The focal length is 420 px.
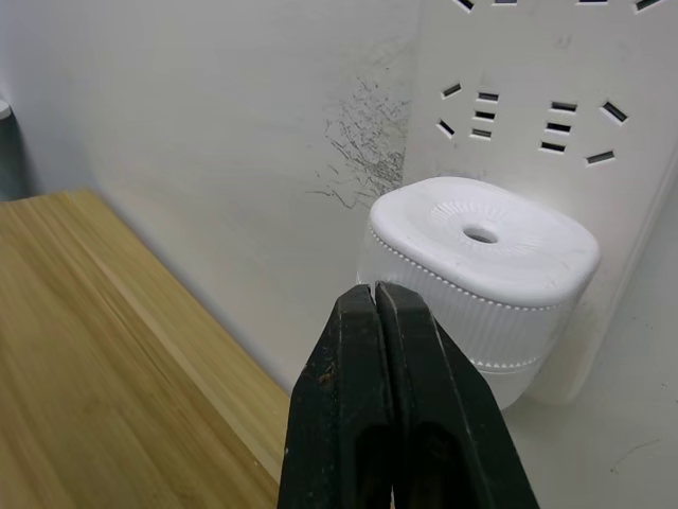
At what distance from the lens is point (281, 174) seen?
25.7 centimetres

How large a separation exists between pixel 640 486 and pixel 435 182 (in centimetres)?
14.2

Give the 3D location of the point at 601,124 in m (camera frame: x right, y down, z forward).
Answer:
(0.072, -0.035, 0.114)

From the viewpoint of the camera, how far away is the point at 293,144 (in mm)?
240

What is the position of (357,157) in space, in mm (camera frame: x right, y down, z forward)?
(9, -47, 206)

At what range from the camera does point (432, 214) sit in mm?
112

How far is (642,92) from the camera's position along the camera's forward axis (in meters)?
0.11

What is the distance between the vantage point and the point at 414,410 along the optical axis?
60 mm

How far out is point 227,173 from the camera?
12.05 inches

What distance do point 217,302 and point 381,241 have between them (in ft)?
1.06

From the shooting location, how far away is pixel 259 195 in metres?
0.28

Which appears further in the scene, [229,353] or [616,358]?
[229,353]

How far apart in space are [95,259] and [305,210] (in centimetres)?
32.0

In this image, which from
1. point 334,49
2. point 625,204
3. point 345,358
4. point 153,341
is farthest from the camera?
point 153,341

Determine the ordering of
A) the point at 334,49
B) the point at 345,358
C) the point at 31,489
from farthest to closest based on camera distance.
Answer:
1. the point at 31,489
2. the point at 334,49
3. the point at 345,358

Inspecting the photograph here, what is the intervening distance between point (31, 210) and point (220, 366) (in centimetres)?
34.1

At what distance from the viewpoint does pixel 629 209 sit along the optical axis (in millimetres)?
116

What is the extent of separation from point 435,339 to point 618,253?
84 mm

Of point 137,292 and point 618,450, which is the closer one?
point 618,450

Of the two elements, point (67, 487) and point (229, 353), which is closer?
point (67, 487)

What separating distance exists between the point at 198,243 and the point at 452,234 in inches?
12.66

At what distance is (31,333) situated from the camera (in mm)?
367

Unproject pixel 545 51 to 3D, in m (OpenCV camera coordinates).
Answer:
(0.058, -0.056, 0.116)
